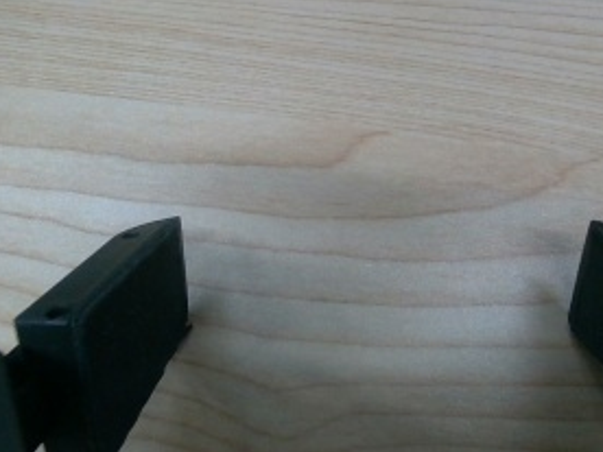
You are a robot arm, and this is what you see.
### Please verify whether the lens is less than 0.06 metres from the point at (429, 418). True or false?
False.

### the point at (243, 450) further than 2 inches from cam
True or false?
True.

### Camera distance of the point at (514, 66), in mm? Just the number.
131

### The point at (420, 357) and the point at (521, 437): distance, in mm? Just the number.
24

